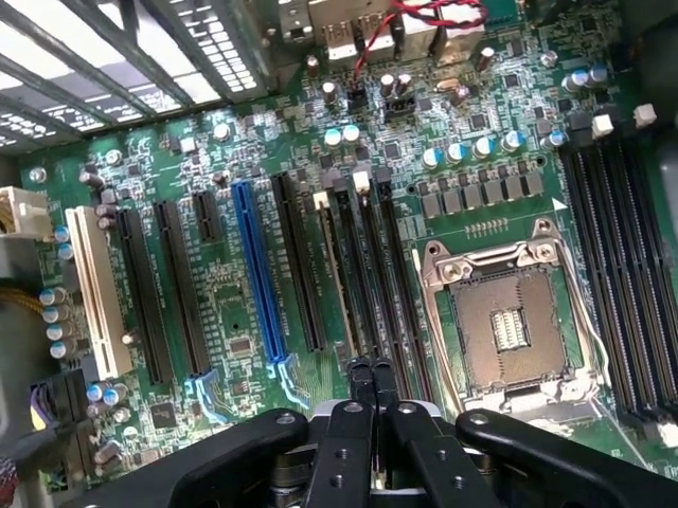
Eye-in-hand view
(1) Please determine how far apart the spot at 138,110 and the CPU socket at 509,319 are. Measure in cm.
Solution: Close to 21.0 centimetres.
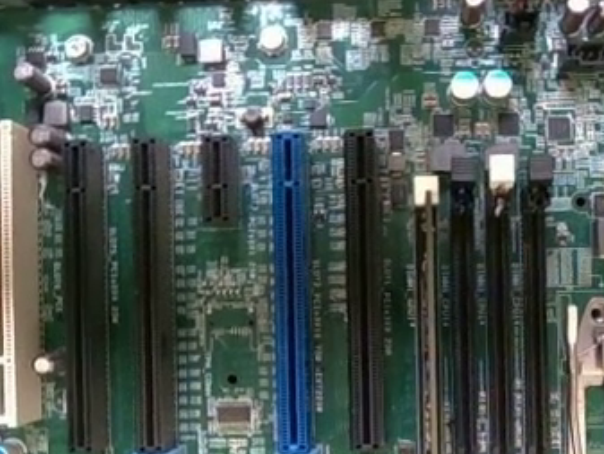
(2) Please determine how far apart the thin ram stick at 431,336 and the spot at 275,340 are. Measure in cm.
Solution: Close to 4.5 centimetres.
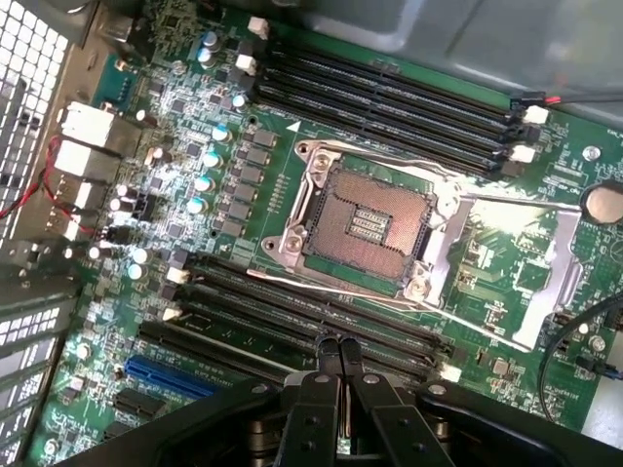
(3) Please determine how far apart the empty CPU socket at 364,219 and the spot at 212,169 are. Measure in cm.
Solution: Close to 8.9 centimetres.
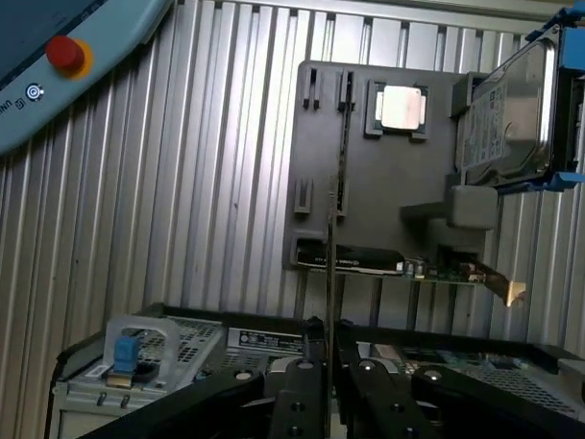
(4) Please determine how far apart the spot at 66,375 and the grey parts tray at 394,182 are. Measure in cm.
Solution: Close to 31.6 centimetres.
